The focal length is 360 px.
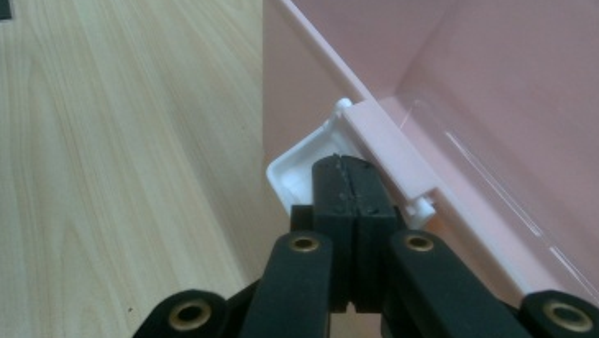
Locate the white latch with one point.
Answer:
(306,166)

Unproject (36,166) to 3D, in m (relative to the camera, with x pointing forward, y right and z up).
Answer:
(0.222, -0.162, 0.002)

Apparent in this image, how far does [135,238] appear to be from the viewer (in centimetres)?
20.5

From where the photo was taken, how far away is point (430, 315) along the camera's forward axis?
0.054m

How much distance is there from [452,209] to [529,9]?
6.88 inches

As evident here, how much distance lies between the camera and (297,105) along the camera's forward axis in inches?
5.79

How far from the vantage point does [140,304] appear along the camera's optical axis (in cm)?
18.7

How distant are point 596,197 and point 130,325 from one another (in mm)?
264

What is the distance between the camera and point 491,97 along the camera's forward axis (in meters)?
0.237

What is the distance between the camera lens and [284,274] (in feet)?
0.204

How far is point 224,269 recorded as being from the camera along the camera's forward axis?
20.1cm

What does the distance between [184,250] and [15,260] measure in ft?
0.282

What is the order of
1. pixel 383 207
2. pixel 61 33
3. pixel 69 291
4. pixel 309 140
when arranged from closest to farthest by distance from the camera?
pixel 383 207, pixel 309 140, pixel 69 291, pixel 61 33

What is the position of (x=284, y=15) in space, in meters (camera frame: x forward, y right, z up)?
(0.115, -0.005, 0.050)

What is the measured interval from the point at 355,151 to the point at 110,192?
183 mm

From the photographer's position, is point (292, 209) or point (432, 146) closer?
point (292, 209)

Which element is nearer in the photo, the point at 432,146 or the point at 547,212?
the point at 547,212

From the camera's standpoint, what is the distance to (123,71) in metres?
0.272
